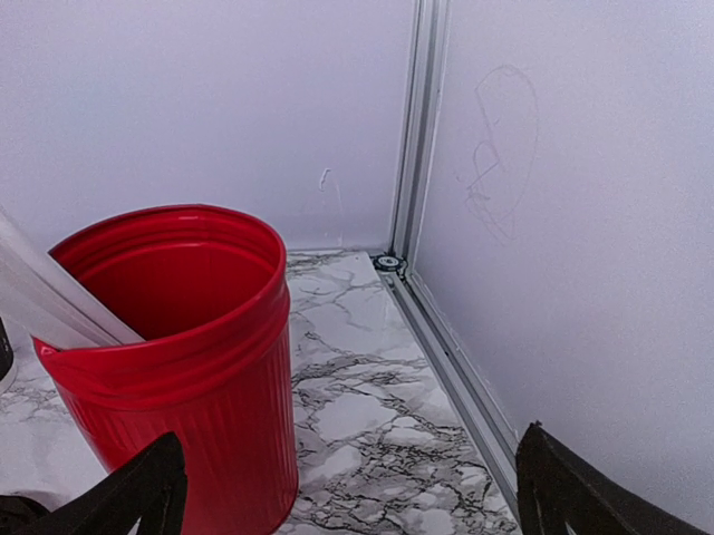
Taking depth into account, pixel 537,234 and pixel 104,261 are 29.4 cm apart.
Comparing pixel 621,237 with pixel 104,261, the nearer to the camera is pixel 104,261.
From the lens, pixel 491,143 is about 33.3 cm away.
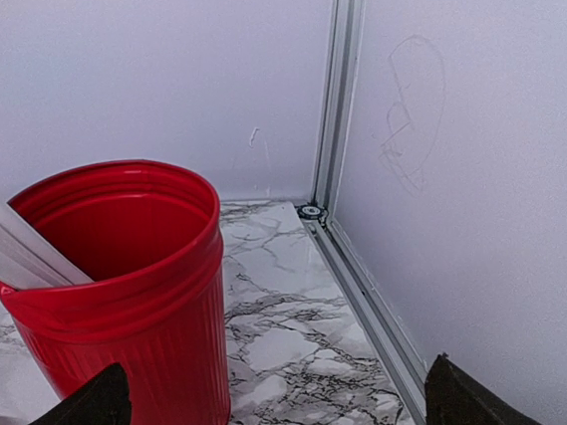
Taking depth into account, pixel 110,15 and pixel 254,247 are 34.9 cm apart.
Comparing pixel 207,110 with pixel 254,247, the nearer to the camera is pixel 254,247.
From the lens, pixel 106,328 is about 9.6 cm away.
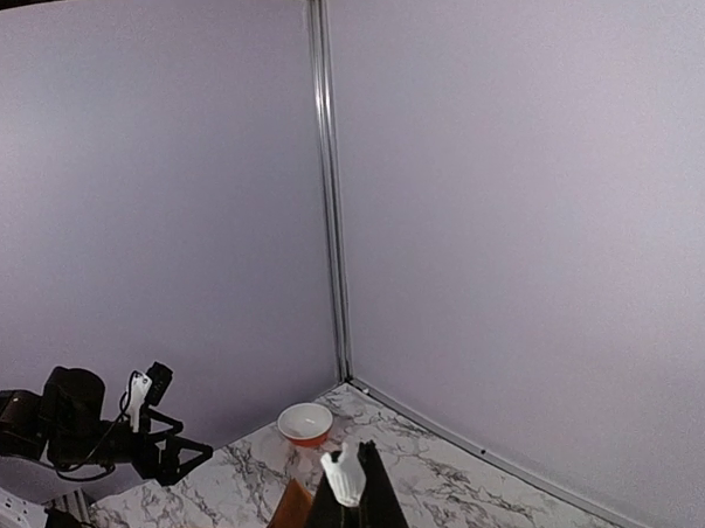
Taking depth into account, pixel 326,64 and pixel 515,525 are 99.7 cm apart.
Comparing pixel 255,473 with pixel 515,525, the nearer to the camera is pixel 515,525.
From the lens, pixel 351,367 is about 105.9 cm away.
